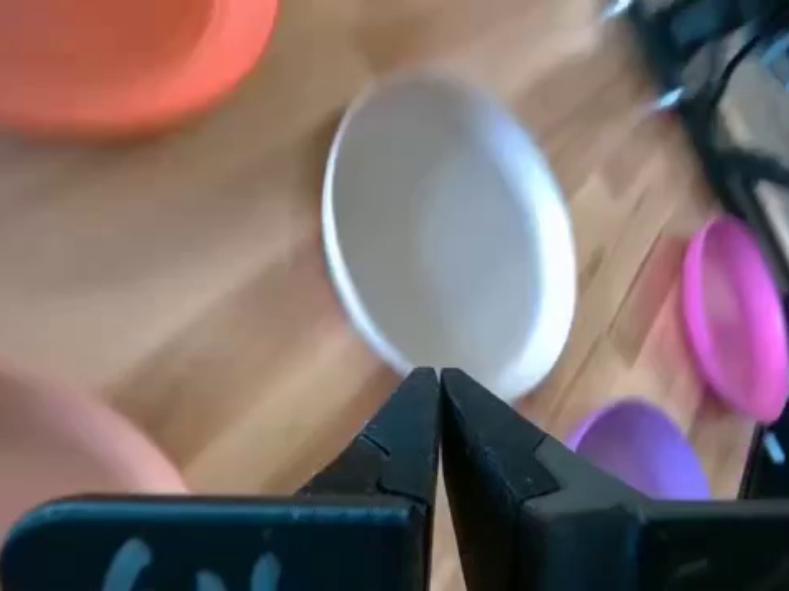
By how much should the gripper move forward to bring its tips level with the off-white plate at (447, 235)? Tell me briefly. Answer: 8 in forward.
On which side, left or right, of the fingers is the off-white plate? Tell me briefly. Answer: It's right for the off-white plate.
